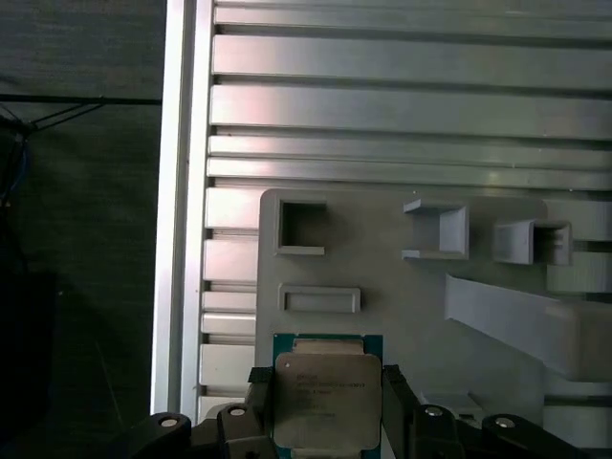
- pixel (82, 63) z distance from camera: 116 cm
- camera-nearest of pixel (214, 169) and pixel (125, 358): Pixel (214, 169)
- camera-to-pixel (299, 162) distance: 29 cm
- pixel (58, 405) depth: 111 cm
